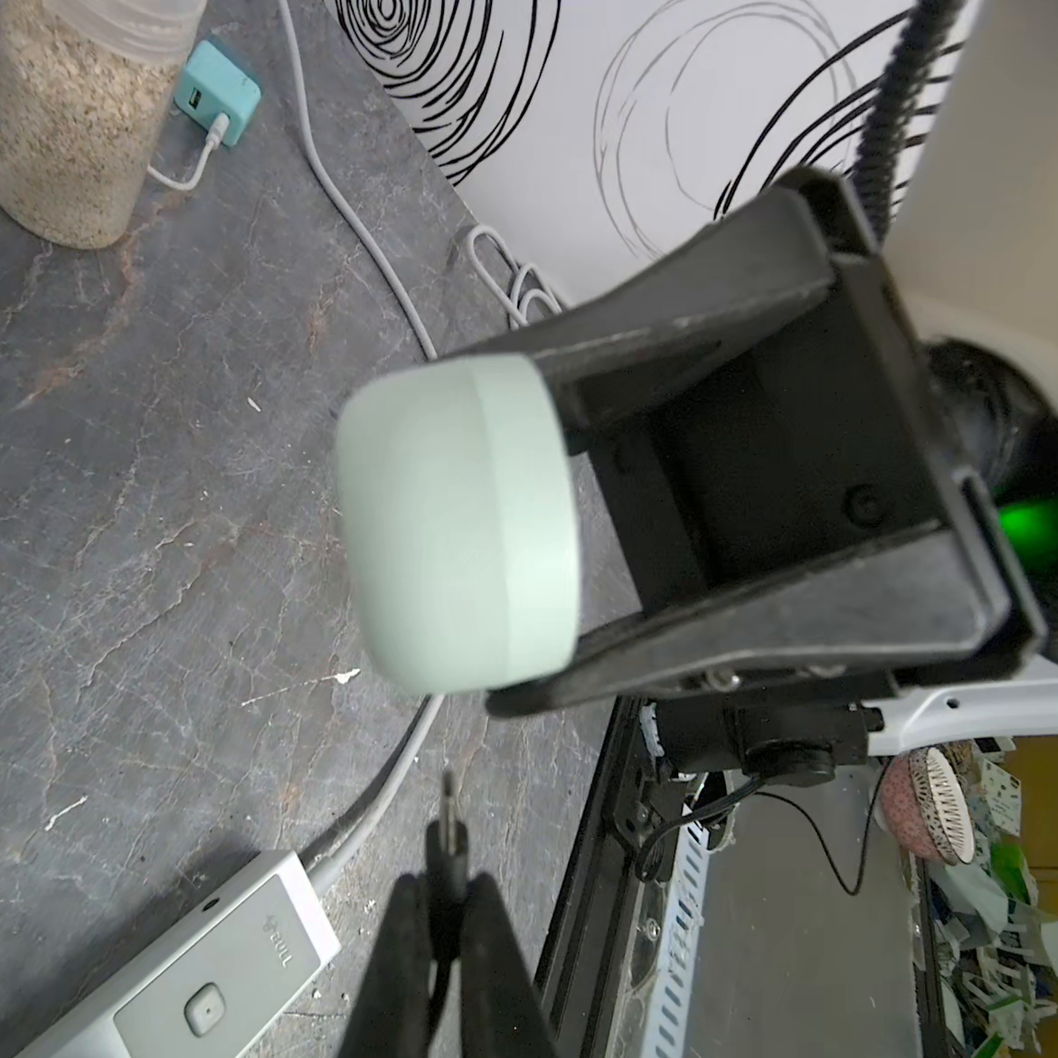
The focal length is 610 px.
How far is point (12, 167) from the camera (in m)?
0.268
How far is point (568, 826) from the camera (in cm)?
39.1
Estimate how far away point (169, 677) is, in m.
0.267
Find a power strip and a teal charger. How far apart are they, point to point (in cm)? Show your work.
Power strip: at (173, 1019), depth ~ 20.4 cm
Teal charger: at (215, 88), depth ~ 36.6 cm
Difference across the image ~ 41.0 cm
Depth difference = 36.6 - 20.4 = 16.2 cm
Straight-line distance = sqrt(difference across the image**2 + depth difference**2) = sqrt(41.0**2 + 16.2**2) = 44.1 cm
